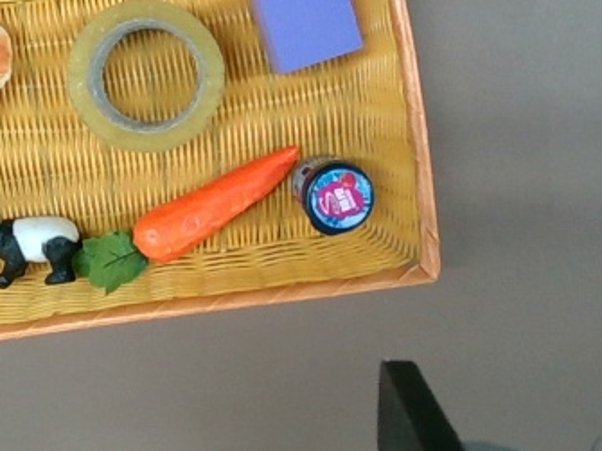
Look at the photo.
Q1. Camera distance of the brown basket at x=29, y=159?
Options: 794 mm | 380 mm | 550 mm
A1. 550 mm

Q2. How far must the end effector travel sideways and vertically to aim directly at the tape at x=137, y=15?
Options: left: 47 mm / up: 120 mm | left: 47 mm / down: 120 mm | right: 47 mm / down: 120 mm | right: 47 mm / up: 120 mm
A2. left: 47 mm / up: 120 mm

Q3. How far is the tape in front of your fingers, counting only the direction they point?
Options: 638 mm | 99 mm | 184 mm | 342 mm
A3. 342 mm

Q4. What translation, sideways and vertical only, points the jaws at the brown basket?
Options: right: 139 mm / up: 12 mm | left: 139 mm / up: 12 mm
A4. left: 139 mm / up: 12 mm

